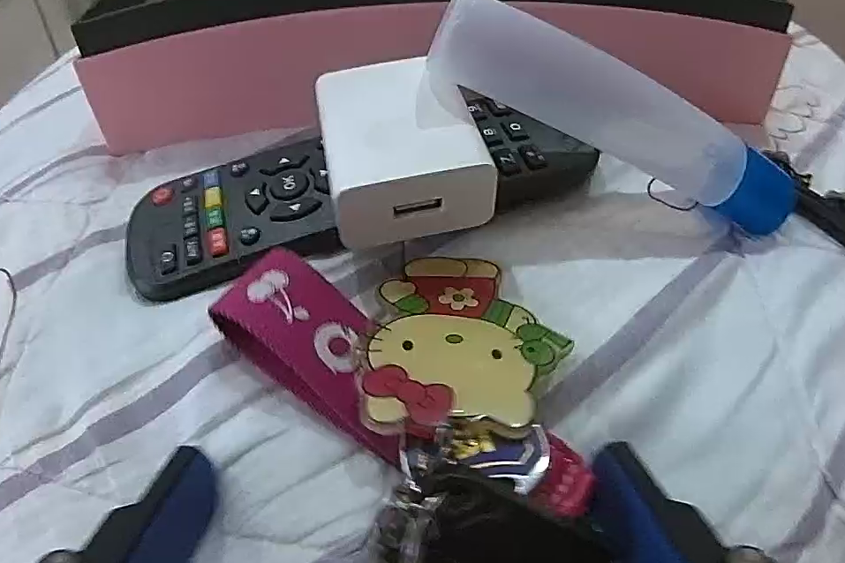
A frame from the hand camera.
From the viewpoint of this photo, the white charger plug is 12.4 cm away.
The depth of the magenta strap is 11.9 cm.
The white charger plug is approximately 3.8 cm in width.
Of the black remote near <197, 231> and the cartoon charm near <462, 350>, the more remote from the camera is the black remote.
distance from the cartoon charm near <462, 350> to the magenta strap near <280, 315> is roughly 4.1 cm
